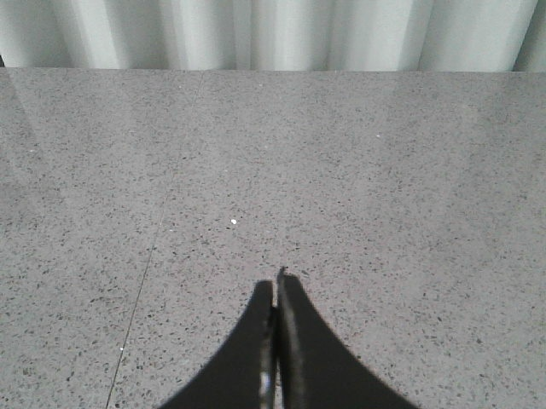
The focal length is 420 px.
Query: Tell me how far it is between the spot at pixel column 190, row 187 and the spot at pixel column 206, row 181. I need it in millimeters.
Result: 18 millimeters
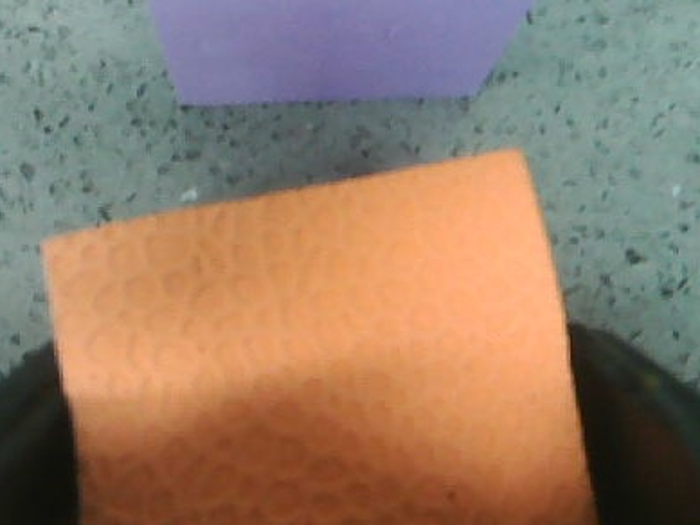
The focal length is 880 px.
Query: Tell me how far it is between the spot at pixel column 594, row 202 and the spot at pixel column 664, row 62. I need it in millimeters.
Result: 34 millimeters
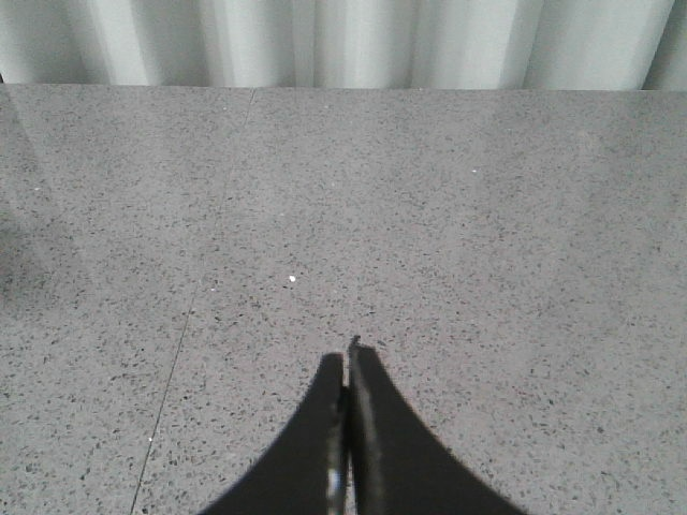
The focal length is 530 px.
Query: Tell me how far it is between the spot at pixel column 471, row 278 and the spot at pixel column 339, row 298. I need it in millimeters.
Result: 95 millimeters
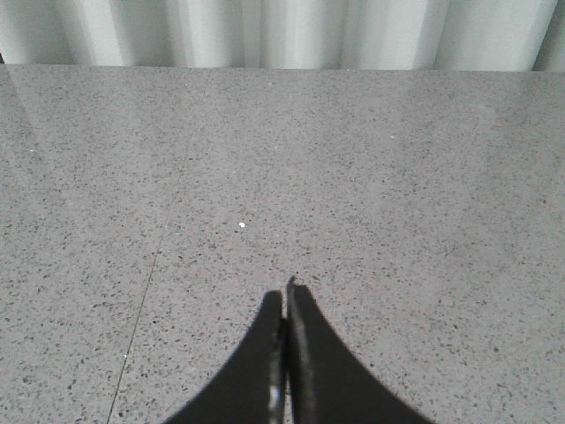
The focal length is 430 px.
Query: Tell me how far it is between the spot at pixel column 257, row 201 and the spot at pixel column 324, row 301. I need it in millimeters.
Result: 118 millimeters
